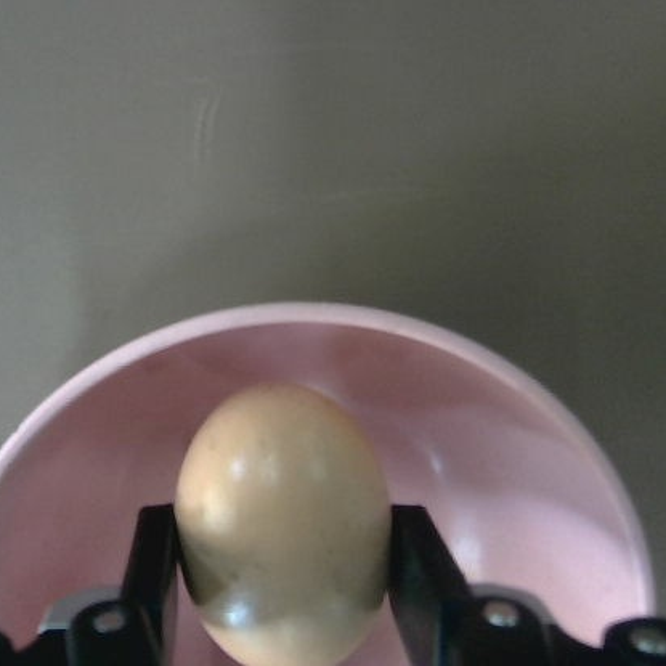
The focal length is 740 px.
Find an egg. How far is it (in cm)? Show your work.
Pixel: (281, 504)
Opposite edges: (178, 524), (389, 524)
Span in pixels = 389 - 178 = 211 px
Physical span ≈ 4.1 cm
Distance from the camera = focal length · physical span / span in pixels = 740 · 4.1 / 211 = 14.4 cm
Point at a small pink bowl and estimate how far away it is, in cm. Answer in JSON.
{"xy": [528, 504], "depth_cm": 15.5}
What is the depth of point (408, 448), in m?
0.175
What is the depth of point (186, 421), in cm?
17.3
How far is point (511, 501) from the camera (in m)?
0.159
